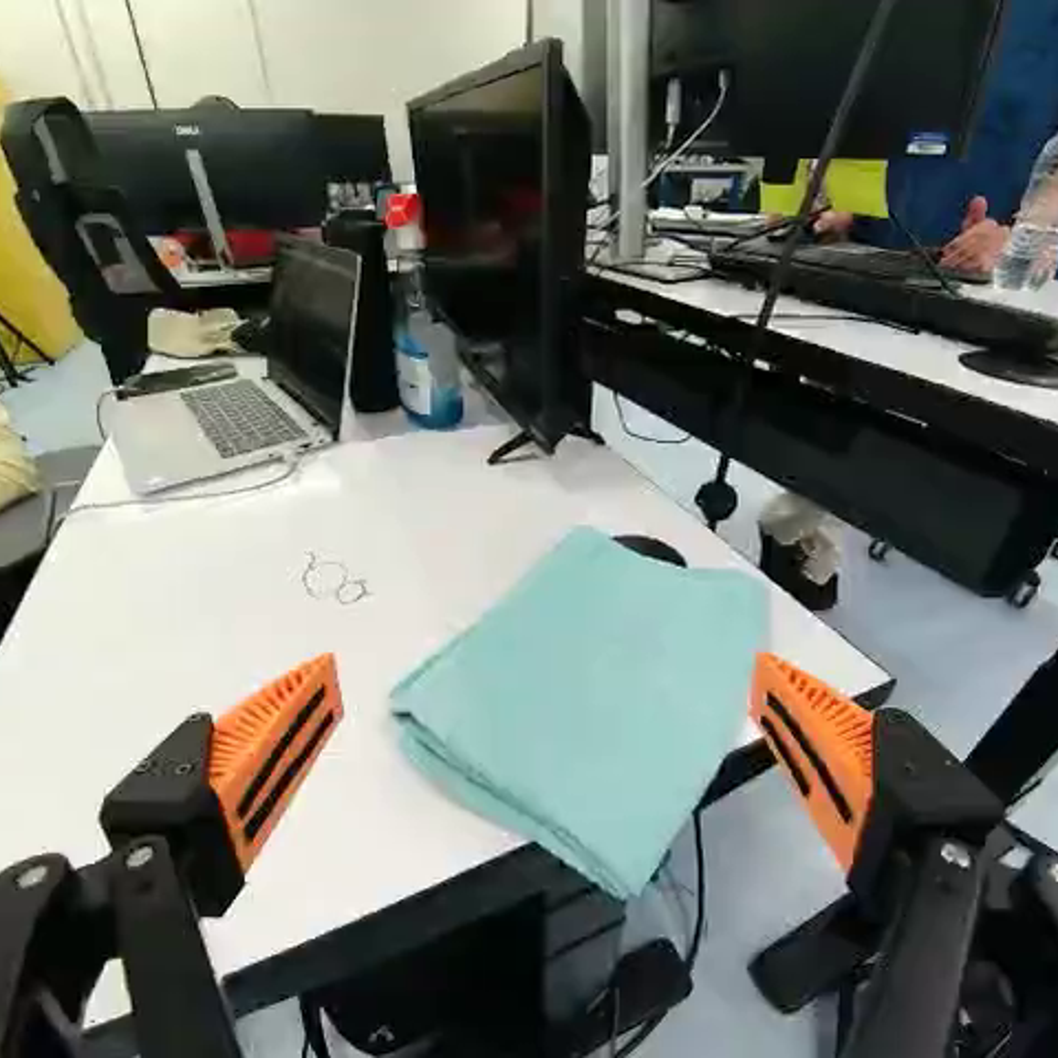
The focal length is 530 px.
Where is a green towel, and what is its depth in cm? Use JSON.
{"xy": [585, 695], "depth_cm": 34.3}
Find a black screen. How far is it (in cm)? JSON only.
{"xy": [499, 245], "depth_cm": 55.0}
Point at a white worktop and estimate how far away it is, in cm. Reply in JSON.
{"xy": [188, 664], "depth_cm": 37.5}
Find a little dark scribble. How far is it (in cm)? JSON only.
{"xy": [338, 583], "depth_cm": 45.1}
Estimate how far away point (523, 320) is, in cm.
53.9
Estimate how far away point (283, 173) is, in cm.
196.9
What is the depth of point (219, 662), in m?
0.377
